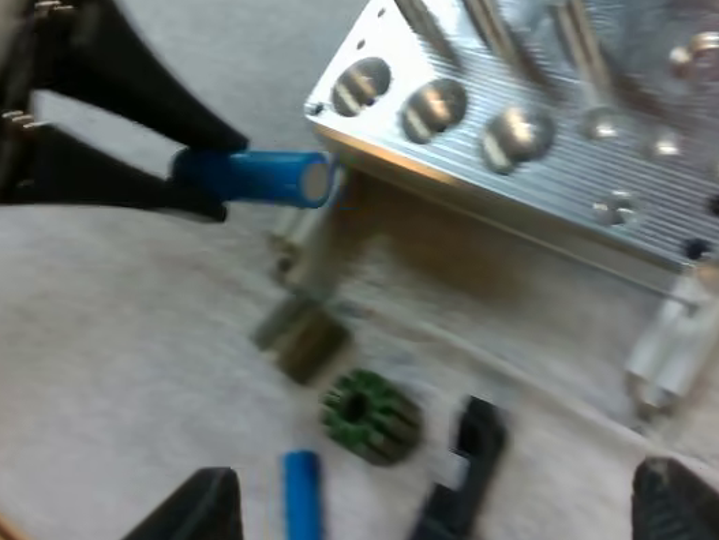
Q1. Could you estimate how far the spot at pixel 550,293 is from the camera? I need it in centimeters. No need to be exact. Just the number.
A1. 42

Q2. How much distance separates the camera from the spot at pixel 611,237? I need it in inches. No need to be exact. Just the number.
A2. 14

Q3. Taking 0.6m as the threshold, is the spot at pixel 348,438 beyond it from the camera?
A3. no

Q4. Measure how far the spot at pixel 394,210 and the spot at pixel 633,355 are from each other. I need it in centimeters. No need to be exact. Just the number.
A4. 17

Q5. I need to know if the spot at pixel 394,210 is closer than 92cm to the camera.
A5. yes

